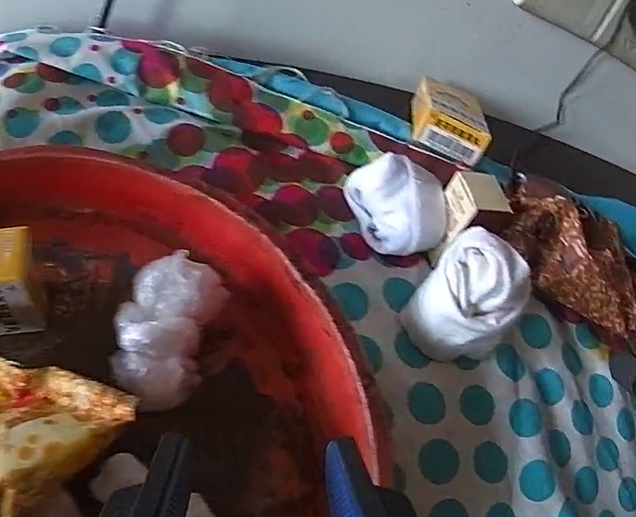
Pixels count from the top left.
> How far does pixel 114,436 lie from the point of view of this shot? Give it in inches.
The camera sees pixel 114,436 at a depth of 6in.
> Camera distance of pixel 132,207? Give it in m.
Pixel 132,207 appears at a camera distance of 0.26m.
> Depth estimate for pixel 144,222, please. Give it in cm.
The distance from the camera to pixel 144,222 is 26cm.
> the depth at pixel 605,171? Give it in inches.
The estimated depth of pixel 605,171 from the camera is 18in.
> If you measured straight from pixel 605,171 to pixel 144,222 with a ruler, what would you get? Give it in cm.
The segment joining pixel 605,171 and pixel 144,222 has a length of 48cm.
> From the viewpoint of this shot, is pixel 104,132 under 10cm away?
No.
